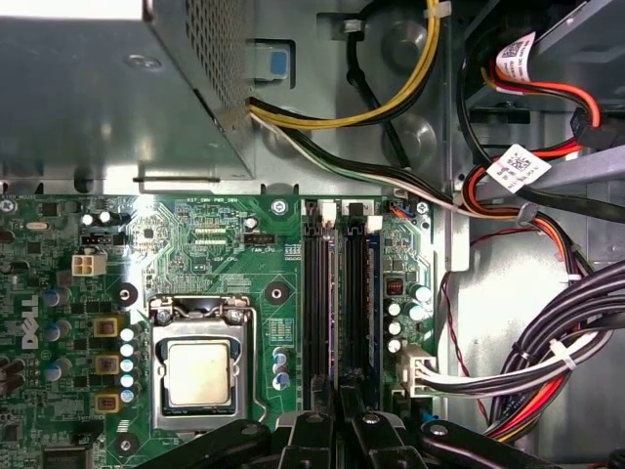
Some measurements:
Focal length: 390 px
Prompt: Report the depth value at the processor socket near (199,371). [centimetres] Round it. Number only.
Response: 19

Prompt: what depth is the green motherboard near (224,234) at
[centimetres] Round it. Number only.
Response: 19

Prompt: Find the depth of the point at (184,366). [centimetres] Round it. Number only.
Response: 19

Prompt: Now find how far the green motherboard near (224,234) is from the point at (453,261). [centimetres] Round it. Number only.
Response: 12

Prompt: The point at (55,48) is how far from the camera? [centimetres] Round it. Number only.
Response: 6

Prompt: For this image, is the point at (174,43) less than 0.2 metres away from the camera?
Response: Yes.

